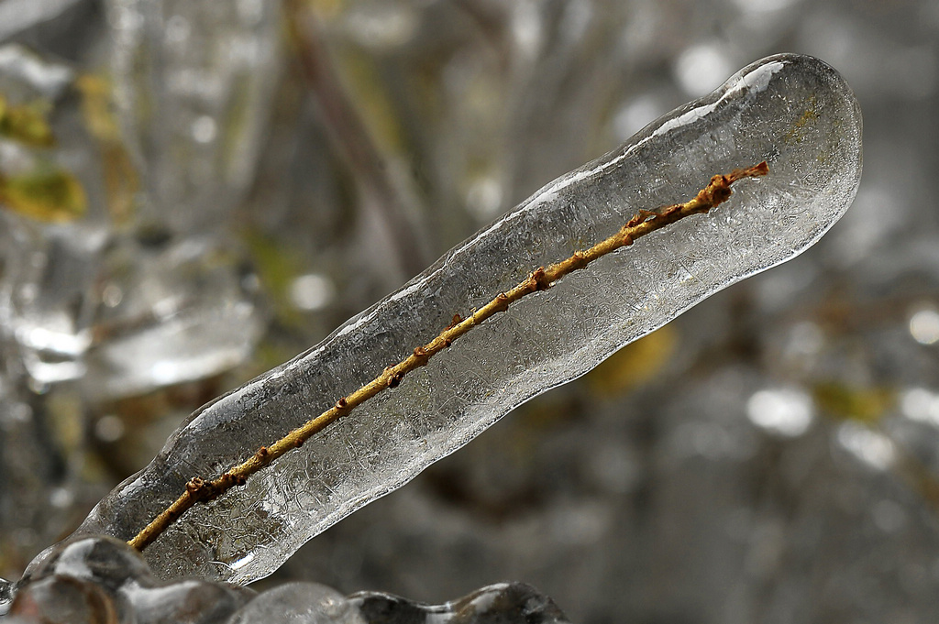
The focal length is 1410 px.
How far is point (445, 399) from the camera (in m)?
0.194
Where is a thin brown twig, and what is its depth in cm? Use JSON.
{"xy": [437, 344], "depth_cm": 19.0}
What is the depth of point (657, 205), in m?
0.186
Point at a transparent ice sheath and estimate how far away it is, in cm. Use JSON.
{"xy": [518, 336], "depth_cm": 19.2}
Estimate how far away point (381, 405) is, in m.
0.193
